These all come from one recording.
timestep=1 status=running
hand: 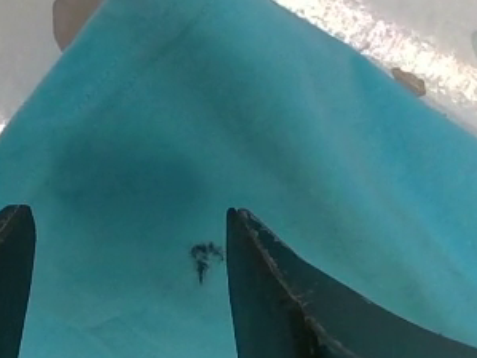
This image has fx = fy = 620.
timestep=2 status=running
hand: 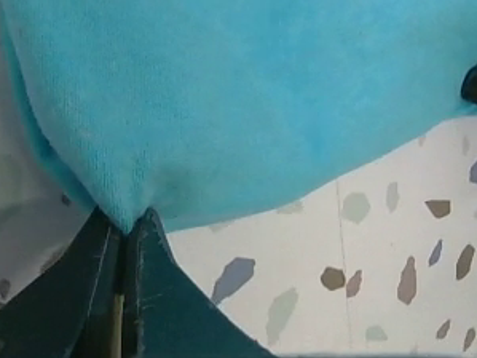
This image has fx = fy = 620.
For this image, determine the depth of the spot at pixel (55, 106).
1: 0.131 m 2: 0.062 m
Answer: 1
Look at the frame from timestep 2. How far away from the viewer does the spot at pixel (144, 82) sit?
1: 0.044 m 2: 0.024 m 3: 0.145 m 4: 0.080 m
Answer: 3
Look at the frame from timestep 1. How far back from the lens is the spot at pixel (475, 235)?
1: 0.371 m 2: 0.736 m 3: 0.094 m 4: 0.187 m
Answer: 4
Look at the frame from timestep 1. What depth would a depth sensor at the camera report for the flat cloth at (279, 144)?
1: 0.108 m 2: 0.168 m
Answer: 2
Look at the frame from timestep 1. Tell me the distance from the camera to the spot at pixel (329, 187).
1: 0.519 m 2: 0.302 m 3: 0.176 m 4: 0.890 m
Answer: 3
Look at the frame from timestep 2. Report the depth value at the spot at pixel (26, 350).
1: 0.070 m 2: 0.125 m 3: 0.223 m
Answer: 1
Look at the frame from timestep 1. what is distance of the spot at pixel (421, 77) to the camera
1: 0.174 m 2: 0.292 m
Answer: 1
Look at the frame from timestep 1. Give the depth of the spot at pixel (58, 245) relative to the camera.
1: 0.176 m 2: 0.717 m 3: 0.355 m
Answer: 1
